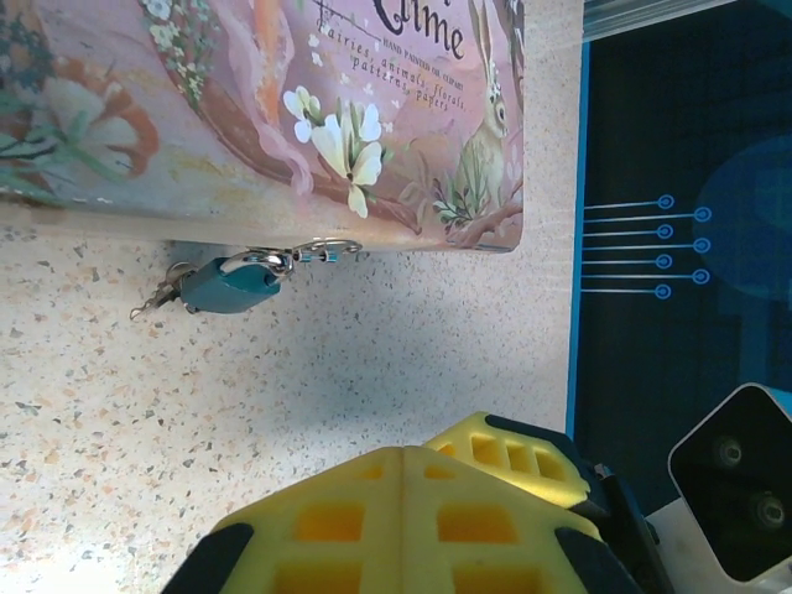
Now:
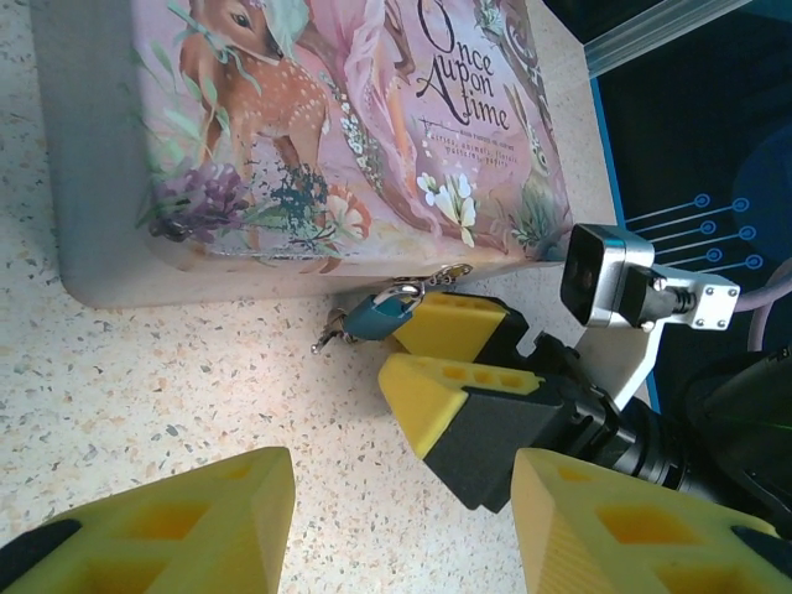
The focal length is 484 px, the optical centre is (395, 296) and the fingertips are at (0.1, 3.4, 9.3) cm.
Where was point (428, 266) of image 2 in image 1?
[279, 237]
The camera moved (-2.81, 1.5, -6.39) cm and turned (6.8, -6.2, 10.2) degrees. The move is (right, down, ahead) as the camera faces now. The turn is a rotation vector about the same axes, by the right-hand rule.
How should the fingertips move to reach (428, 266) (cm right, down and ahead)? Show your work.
Same point in image 1: (279, 237)
Lens distortion: small
With the camera's turn undone = (279, 237) rotated by (-6.8, 6.2, -10.2) degrees = (330, 311)
Parallax in x = 330 - 428 = -98 px
Pixels from centre = 330 - 395 = -65 px
Depth = (focal length * move right - pixels from centre * move ahead) / parallax = (484 * (-2.81) - (-65) * (-6.39)) / (-98) = (-1360.04 - 415.35) / (-98) = -1775.39 / (-98) = 18.1 cm
Right of the camera = (x - centre x) * depth / focal length = (428 - 395) * 18.1 / 484 = 1.2 cm
Down from the camera = (y - centre y) * depth / focal length = (266 - 296) * 18.1 / 484 = -1.1 cm
From the fingertips = (right, down, depth) - fingertips = (1.2, -1.1, 18.1) - (0.1, 3.4, 9.3) = (1.1, -4.5, 8.8) cm
If I closed now, would that point be between the fingertips? no
